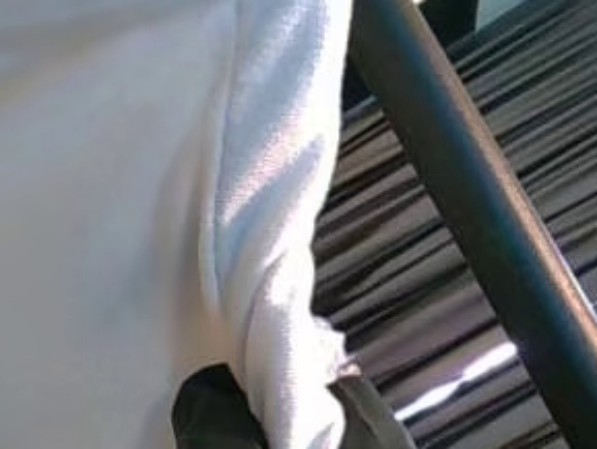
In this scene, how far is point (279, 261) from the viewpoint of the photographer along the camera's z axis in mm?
94

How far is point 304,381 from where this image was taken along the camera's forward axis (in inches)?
3.24

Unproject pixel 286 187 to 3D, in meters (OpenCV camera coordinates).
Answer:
(-0.002, -0.004, 0.098)

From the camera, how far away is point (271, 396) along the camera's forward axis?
8.1 centimetres

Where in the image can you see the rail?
[467, 222]

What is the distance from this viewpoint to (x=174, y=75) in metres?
0.122

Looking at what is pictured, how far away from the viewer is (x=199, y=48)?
122 mm

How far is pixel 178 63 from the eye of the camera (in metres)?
0.123

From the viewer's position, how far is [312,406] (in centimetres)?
8.1

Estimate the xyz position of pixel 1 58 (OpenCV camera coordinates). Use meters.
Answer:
(-0.048, -0.026, 0.132)

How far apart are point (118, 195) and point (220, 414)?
52 millimetres

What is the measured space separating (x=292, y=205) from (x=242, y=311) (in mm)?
15

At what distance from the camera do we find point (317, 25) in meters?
0.108
